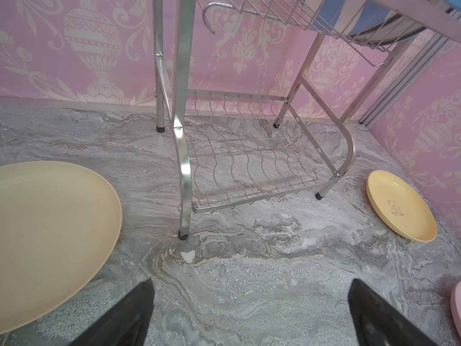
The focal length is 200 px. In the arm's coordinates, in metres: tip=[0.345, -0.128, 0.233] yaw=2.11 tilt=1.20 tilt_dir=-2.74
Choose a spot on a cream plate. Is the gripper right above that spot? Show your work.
Cream plate: pixel (45, 209)
Spot straight below the gripper: (191, 335)
Gap right in the image ≈ -0.218 m
Gap up in the image ≈ 0.125 m
Image right, in the arm's axes = (cos(yaw), sin(yaw)) = (cos(2.11), sin(2.11)) = (-0.513, 0.858)
Image up, in the arm's axes = (-sin(yaw), cos(yaw)) = (-0.858, -0.513)
Move = gap right × image right + gap up × image up = -0.218 × (-0.513, 0.858) + 0.125 × (-0.858, -0.513) = (0.005, -0.251) m
Target = tip + move = (0.345, -0.128) + (0.005, -0.251) = (0.350, -0.379) m
Length of the move = √(0.005² + (-0.251)²) = 0.251 m
Lined up (within 0.02 m)? 0.251 ≥ 0.02, so no
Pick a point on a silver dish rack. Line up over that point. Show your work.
Silver dish rack: pixel (248, 155)
Spot straight below the gripper: (191, 335)
Gap right in the image ≈ 0.074 m
Gap up in the image ≈ 0.320 m
Image right, in the arm's axes = (cos(yaw), sin(yaw)) = (cos(2.11), sin(2.11)) = (-0.513, 0.858)
Image up, in the arm's axes = (-sin(yaw), cos(yaw)) = (-0.858, -0.513)
Move = gap right × image right + gap up × image up = 0.074 × (-0.513, 0.858) + 0.320 × (-0.858, -0.513) = (-0.313, -0.101) m
Target = tip + move = (0.345, -0.128) + (-0.313, -0.101) = (0.032, -0.229) m
Length of the move = √((-0.313)² + (-0.101)²) = 0.329 m
Lined up to begin with (within 0.02 m)? 0.329 ≥ 0.02, so no
